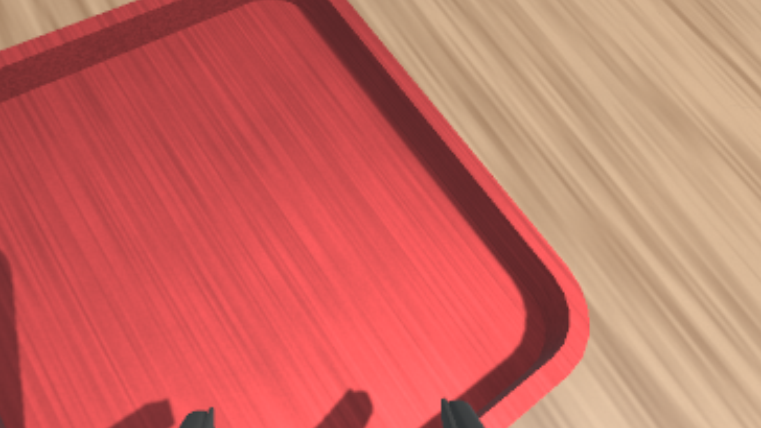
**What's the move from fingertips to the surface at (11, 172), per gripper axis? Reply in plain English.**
Estimate: 3 inches to the left, 1 inch up and 2 inches forward.

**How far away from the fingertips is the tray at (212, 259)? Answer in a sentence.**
It measures 2 inches.

